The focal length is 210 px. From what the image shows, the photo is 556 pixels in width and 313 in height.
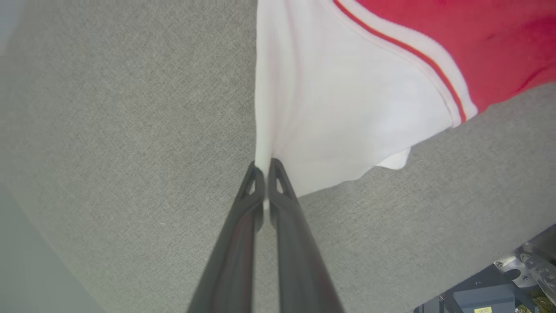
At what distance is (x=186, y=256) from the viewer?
20.6cm

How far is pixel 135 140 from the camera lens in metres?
0.191

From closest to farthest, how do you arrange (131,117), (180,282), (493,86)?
(493,86) < (131,117) < (180,282)

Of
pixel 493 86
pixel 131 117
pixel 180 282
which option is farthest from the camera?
pixel 180 282

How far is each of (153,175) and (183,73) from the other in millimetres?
95

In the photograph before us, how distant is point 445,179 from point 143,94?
25.8 cm

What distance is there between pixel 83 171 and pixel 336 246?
0.257m

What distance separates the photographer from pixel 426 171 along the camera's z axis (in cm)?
16.3

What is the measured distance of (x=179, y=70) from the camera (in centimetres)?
17.4

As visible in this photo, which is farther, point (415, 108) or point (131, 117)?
point (131, 117)

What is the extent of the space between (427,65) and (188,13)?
0.600 feet

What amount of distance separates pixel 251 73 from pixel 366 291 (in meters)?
0.220

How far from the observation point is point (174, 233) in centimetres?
20.2

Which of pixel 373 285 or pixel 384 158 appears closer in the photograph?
pixel 384 158

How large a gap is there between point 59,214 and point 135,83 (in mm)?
189

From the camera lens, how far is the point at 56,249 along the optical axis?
0.249m

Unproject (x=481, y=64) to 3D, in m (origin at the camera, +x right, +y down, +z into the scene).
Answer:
(0.140, -0.059, 0.141)

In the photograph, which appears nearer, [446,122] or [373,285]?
[446,122]

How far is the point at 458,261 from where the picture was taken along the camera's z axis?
7.23 inches

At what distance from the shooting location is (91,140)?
201 millimetres

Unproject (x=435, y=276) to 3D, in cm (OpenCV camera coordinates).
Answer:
(14.5, 11.6, 18.9)

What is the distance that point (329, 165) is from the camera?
6.64 inches

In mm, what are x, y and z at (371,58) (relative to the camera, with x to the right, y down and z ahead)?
(67, -66, 152)
